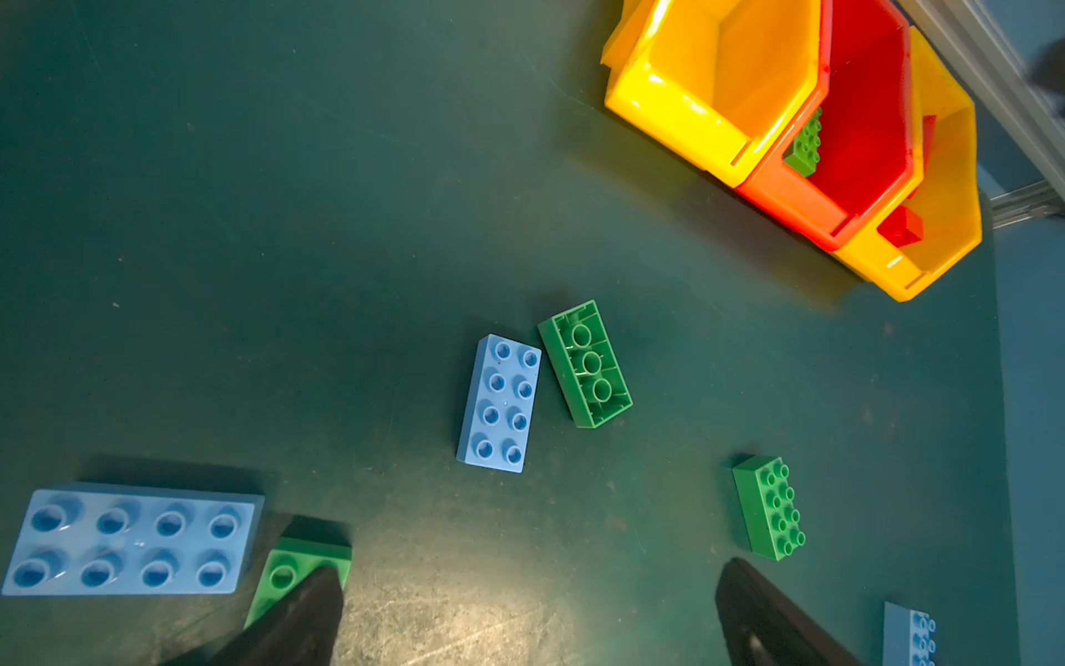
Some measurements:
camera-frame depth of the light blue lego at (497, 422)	19.3 cm.
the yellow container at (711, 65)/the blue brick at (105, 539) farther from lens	The yellow container.
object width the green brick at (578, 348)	3.8 cm.
